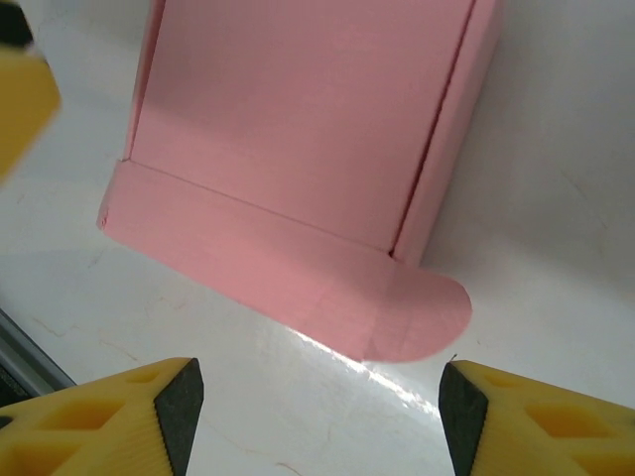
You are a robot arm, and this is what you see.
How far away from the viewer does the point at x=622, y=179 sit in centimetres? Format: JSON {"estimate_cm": 14.1}
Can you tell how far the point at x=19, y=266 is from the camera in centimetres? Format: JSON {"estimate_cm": 32.3}
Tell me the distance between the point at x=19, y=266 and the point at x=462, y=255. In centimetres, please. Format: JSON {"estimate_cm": 34.9}
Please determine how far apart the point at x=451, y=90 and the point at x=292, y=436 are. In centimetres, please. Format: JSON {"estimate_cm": 18.4}
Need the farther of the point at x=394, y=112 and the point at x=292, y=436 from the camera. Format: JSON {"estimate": "point at x=292, y=436"}
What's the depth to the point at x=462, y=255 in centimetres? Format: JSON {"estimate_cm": 16.7}
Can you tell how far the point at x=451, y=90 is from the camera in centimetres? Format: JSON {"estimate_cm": 12.7}
